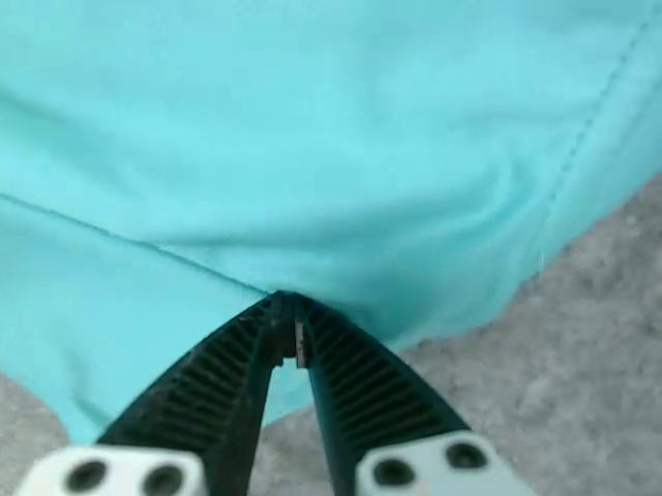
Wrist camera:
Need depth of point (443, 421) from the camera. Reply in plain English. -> The range from the camera to point (443, 421) is 85 mm.
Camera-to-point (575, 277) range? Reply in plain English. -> The photo places point (575, 277) at a depth of 124 mm.
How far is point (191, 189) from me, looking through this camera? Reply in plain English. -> Point (191, 189) lies at roughly 117 mm from the camera.
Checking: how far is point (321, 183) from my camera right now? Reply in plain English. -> In this image, the depth of point (321, 183) is roughly 112 mm.
